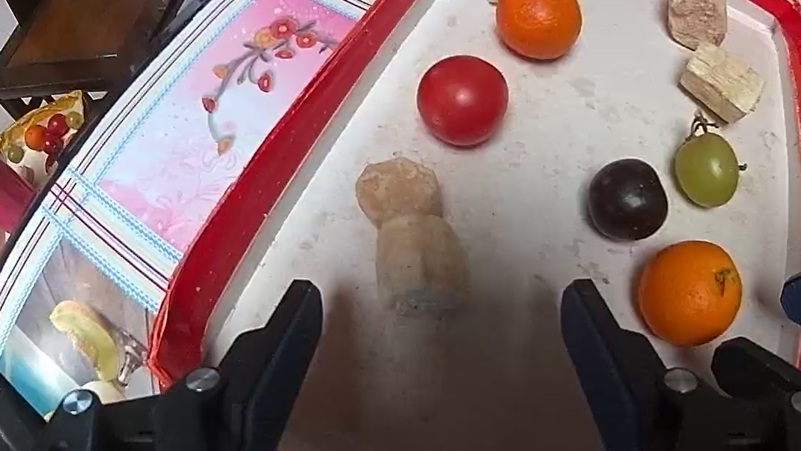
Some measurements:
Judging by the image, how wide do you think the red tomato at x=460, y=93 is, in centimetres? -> ~3.0 cm
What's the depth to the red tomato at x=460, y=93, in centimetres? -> ~14.7 cm
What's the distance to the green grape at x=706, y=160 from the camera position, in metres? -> ~0.145 m
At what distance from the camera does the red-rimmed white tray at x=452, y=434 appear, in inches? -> ~4.6 in
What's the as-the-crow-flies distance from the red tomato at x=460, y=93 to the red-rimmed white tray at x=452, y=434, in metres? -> ~0.105 m
